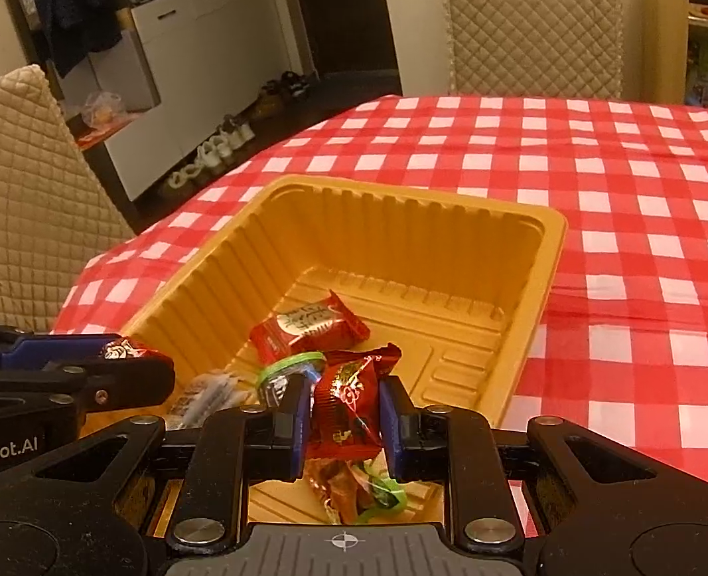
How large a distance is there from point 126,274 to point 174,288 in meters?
0.165

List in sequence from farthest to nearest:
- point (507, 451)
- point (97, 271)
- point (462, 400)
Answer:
point (97, 271)
point (462, 400)
point (507, 451)

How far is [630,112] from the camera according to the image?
50.6cm

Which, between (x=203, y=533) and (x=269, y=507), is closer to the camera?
(x=203, y=533)

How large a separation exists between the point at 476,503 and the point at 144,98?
93.87 inches

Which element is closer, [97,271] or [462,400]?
[462,400]

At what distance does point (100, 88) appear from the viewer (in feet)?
6.575

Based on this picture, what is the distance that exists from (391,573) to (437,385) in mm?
238

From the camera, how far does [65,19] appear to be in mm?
1596

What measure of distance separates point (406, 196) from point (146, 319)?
181mm

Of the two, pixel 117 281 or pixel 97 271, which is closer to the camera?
pixel 117 281

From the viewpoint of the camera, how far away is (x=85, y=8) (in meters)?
1.658

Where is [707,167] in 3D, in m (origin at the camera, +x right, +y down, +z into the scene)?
(0.349, -0.114, 0.388)

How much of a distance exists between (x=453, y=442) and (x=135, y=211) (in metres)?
2.275

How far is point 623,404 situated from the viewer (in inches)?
9.64

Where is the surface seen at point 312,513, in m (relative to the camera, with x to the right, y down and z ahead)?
(-0.021, 0.116, 0.237)

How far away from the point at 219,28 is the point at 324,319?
2.618m

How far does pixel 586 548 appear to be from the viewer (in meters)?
0.052

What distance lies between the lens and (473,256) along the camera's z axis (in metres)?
0.312

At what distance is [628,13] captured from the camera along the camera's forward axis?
1018mm

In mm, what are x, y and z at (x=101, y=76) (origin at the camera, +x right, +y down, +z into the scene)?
(-1196, -995, 1979)

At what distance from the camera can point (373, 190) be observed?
13.04 inches

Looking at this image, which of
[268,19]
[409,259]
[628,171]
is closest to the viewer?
[409,259]
